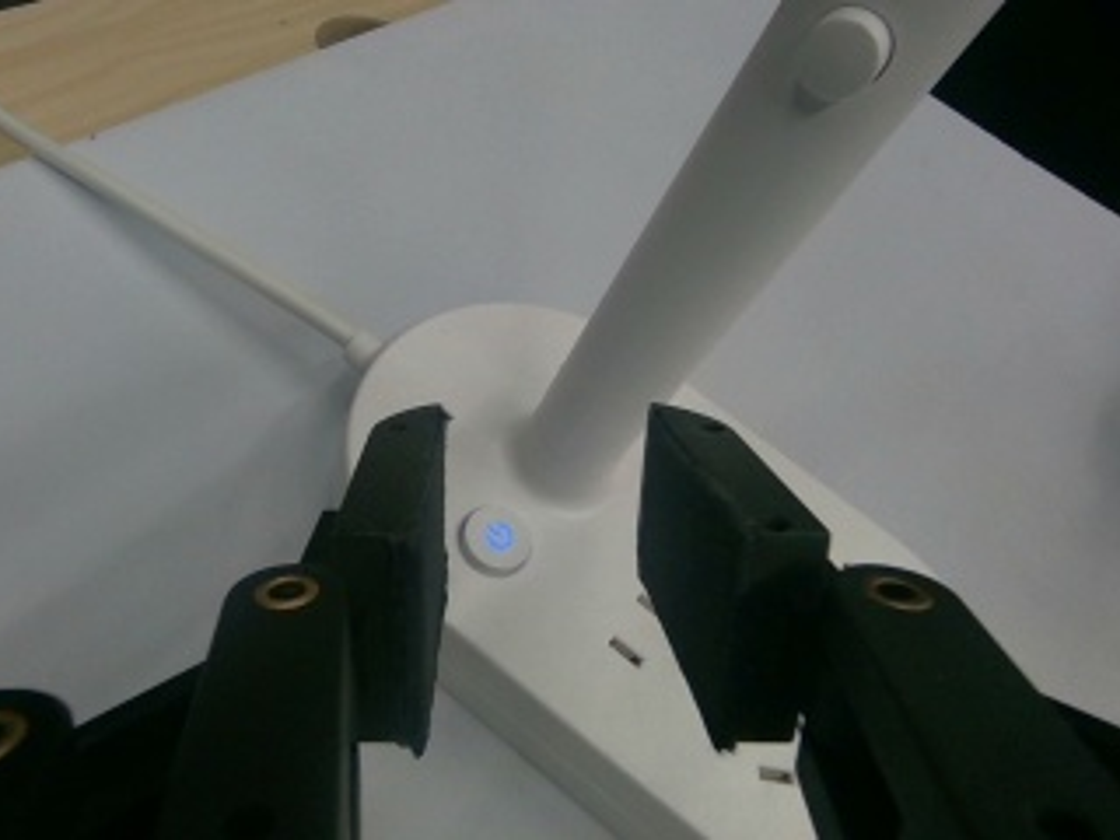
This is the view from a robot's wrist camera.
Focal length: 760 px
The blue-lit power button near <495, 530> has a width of 16 millimetres.
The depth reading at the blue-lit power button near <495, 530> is 165 millimetres.
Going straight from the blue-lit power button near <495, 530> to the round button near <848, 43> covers 110 millimetres.
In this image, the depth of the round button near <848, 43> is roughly 86 millimetres.
